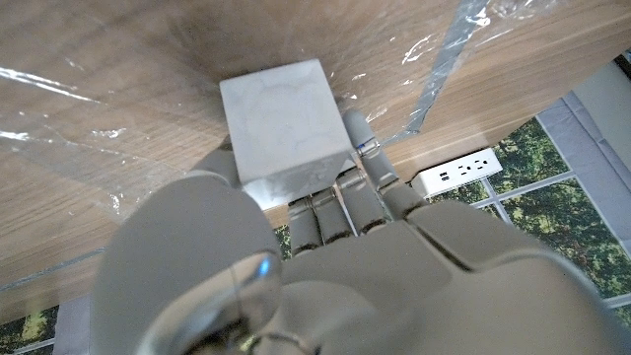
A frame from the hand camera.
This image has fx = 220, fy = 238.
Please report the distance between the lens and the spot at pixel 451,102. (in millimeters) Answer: About 213 mm
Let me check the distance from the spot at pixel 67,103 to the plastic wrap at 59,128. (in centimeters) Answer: About 2.1 cm
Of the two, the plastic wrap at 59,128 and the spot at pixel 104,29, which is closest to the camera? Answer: The spot at pixel 104,29
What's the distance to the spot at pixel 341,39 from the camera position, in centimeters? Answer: About 11.3 cm
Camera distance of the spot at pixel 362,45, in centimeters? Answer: About 12.1 cm
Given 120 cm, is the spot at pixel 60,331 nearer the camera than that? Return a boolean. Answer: True
